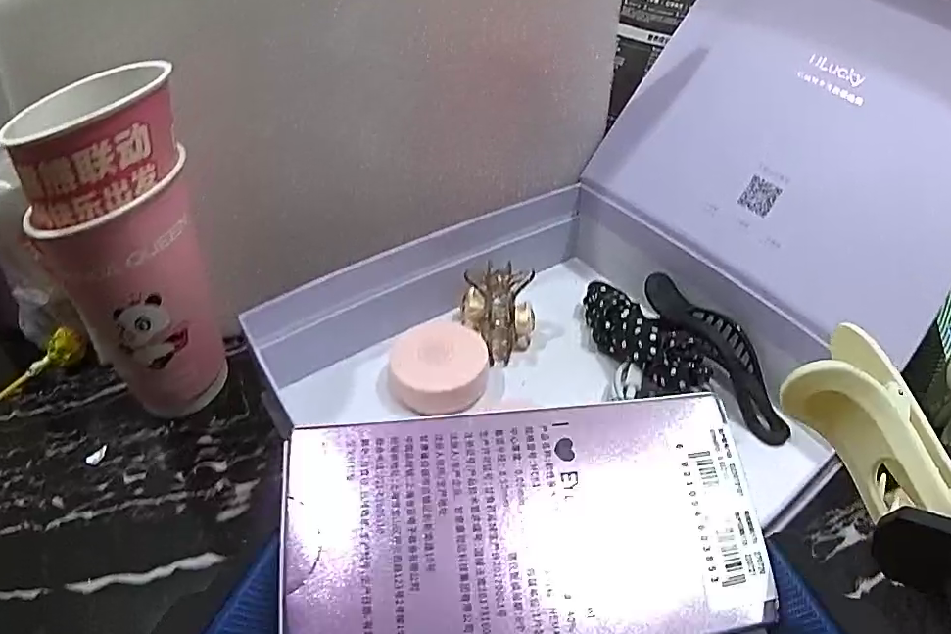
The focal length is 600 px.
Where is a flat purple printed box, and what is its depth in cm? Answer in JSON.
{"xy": [513, 535], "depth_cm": 10.4}
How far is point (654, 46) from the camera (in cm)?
36.6
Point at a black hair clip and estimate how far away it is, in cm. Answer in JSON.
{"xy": [719, 349], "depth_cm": 29.2}
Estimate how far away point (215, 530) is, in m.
0.249
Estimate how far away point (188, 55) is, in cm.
23.2
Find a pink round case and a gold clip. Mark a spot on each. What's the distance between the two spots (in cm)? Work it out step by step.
Pink round case: pixel (437, 370), depth ≈ 29.2 cm
Gold clip: pixel (499, 310), depth ≈ 31.6 cm
Gap across the image ≈ 4.3 cm
Depth gap = 31.6 − 29.2 = 2.4 cm
Total distance = √(gap across the image² + depth gap²) = √(4.3² + 2.4²) = 4.9 cm
